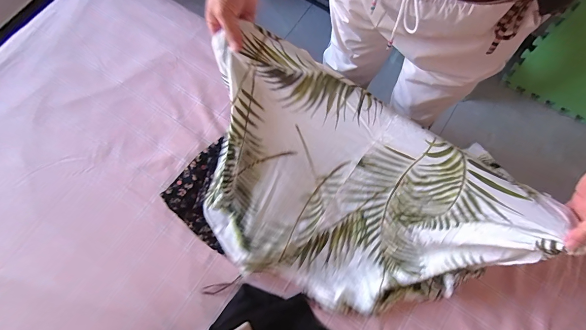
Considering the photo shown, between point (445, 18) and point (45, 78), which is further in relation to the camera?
point (45, 78)

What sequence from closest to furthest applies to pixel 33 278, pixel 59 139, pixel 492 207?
pixel 492 207 → pixel 33 278 → pixel 59 139

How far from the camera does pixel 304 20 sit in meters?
1.43

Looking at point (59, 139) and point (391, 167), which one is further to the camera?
point (59, 139)

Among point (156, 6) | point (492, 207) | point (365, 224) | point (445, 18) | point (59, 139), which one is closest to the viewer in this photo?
point (445, 18)

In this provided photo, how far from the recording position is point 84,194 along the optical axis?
28.98 inches

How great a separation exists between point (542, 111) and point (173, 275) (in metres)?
1.44

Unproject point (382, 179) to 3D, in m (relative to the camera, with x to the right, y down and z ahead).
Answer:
(0.163, 0.027, 0.549)

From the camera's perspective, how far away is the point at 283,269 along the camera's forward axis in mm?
651

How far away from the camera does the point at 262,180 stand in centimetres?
61.9

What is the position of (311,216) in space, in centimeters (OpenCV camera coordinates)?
(4.1, 10.3, 63.1)

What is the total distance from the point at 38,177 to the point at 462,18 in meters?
0.91

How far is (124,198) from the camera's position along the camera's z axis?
726mm

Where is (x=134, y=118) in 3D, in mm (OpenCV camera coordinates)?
(-385, -115, 783)

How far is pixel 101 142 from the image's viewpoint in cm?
77.3

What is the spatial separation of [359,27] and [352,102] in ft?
0.80

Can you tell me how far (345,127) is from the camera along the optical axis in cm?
50.9

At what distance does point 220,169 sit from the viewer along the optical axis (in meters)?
0.67

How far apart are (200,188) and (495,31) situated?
24.44 inches

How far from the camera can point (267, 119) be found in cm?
55.7

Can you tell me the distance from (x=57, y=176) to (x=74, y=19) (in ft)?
1.45

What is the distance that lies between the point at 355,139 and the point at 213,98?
1.368 feet

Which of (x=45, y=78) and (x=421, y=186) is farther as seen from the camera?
(x=45, y=78)
